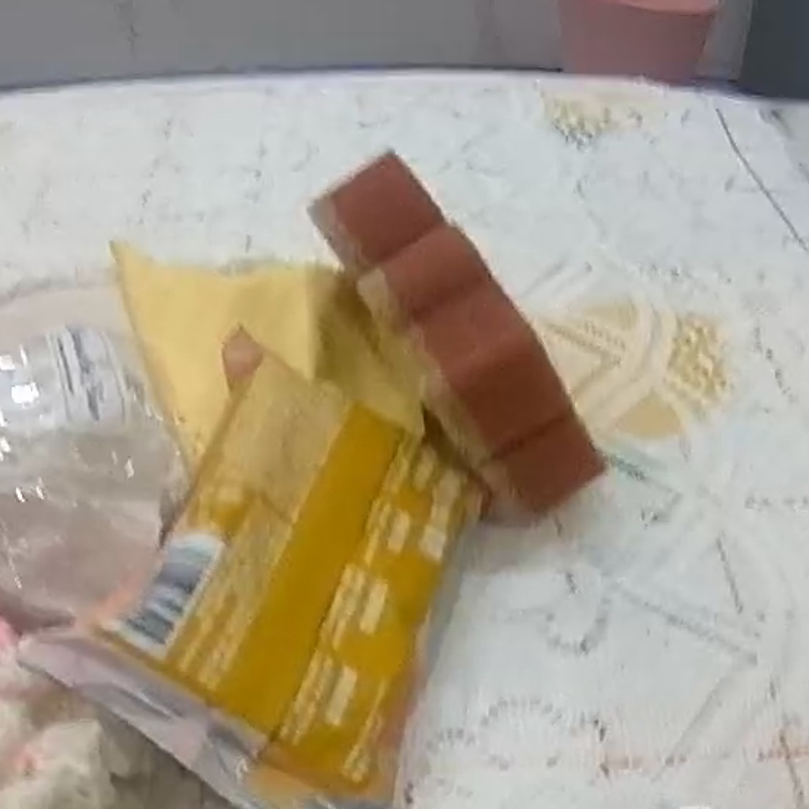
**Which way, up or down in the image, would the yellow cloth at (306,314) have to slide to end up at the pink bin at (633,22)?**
up

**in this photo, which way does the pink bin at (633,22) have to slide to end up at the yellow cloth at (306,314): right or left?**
left

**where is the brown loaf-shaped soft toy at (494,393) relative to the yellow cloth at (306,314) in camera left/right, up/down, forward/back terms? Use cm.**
right: 4.9; down: 3.5; back: 6.5

